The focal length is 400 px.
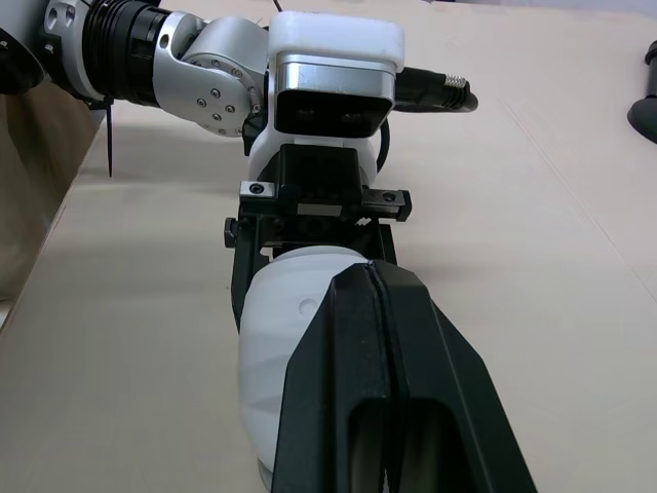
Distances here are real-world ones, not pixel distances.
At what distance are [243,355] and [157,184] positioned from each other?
249 mm

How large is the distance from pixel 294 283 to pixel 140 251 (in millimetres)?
192

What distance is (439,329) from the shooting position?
6.7 cm

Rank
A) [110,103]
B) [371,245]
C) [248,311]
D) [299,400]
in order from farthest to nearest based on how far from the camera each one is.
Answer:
[110,103]
[371,245]
[248,311]
[299,400]

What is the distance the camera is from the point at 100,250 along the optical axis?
26.3cm

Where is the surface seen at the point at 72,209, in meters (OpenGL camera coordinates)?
(-0.187, 0.028, -0.287)

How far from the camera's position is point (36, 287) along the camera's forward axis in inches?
9.32

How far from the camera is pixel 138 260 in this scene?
26.0cm

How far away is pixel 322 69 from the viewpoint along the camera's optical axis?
0.123 metres

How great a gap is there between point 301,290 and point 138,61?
0.618 ft

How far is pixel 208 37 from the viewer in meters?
0.219

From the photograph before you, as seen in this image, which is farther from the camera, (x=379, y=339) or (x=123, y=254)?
(x=123, y=254)

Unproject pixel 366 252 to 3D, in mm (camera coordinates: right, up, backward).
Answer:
(15, -2, -173)

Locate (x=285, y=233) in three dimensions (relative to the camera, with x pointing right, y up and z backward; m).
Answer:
(-0.019, 0.006, -0.168)

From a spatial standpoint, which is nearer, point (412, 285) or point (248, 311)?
point (412, 285)

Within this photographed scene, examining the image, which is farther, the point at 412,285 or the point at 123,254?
the point at 123,254

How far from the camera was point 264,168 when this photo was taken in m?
0.180

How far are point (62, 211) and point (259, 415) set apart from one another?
0.265 m

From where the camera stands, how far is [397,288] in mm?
74

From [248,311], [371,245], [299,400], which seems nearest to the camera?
[299,400]

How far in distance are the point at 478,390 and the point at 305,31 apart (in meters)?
0.108

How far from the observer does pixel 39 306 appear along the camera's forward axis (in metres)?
0.228

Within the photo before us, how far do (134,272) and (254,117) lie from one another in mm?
123
